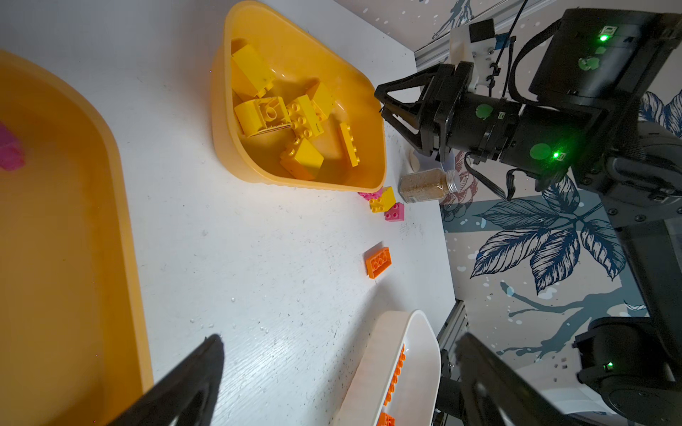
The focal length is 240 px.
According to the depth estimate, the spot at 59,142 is 16 cm from the camera.
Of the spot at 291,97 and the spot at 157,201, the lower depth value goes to the spot at 157,201.
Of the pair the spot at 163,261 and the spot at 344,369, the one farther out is the spot at 344,369.
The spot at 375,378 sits 33 cm from the camera.
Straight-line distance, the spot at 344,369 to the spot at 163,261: 28 cm.
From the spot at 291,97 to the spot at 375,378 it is 38 cm.
